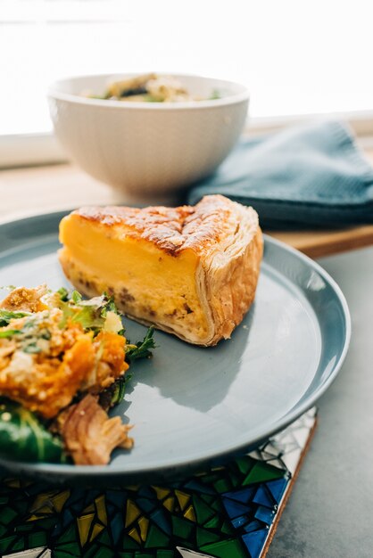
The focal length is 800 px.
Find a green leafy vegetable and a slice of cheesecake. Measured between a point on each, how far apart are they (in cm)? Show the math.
Green leafy vegetable: pixel (92, 313), depth ≈ 40.9 cm
Slice of cheesecake: pixel (169, 263), depth ≈ 45.3 cm
Difference in the image plane ≈ 4.7 cm
Depth difference = 45.3 - 40.9 = 4.4 cm
Distance = √(difference in the image plane² + depth difference²) = √(4.7² + 4.4²) = 6.4 cm
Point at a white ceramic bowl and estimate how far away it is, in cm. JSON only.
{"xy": [148, 133], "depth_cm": 53.9}
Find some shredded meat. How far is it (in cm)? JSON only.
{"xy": [92, 432], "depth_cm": 36.8}
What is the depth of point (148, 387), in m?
0.415
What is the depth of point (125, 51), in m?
0.745
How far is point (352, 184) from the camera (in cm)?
58.5
